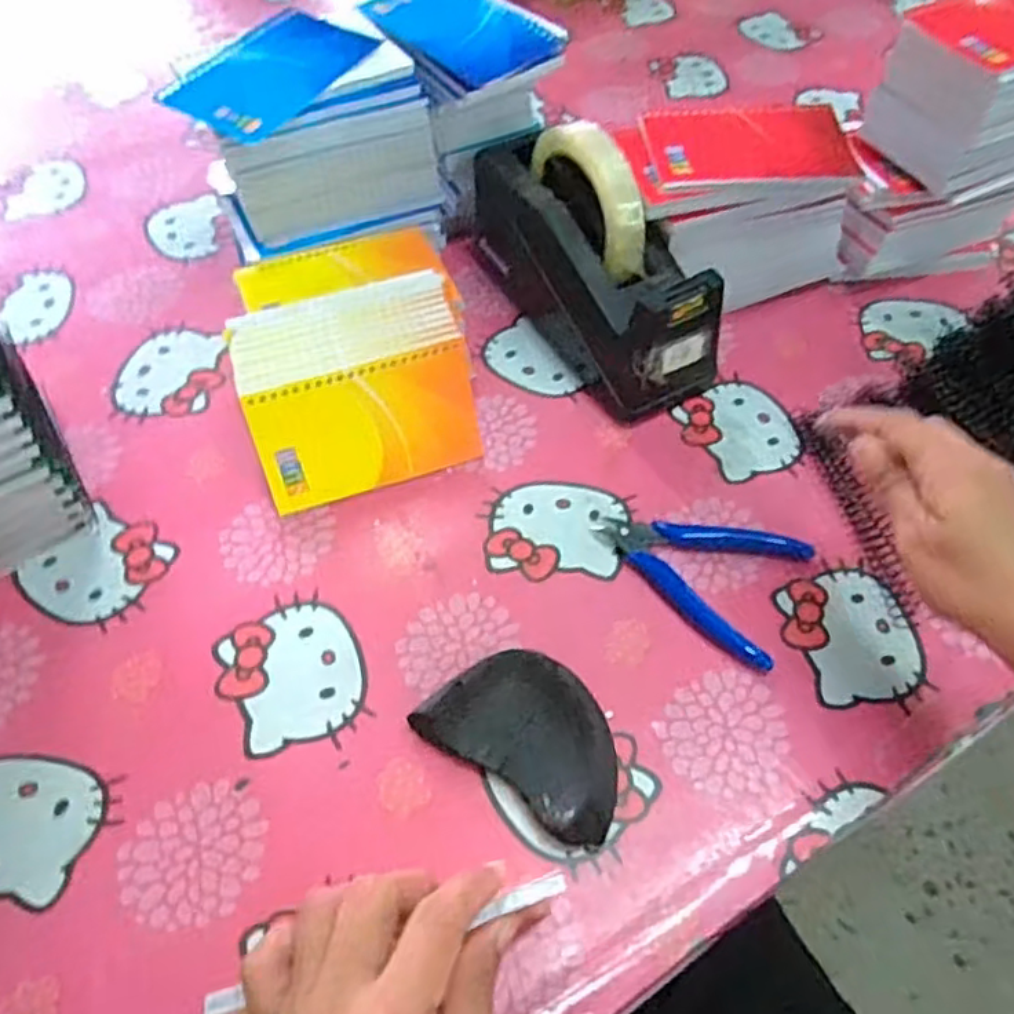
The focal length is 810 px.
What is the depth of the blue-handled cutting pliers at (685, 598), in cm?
46.5
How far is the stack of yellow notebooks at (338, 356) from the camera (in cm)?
51.6
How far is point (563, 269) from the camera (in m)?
0.500
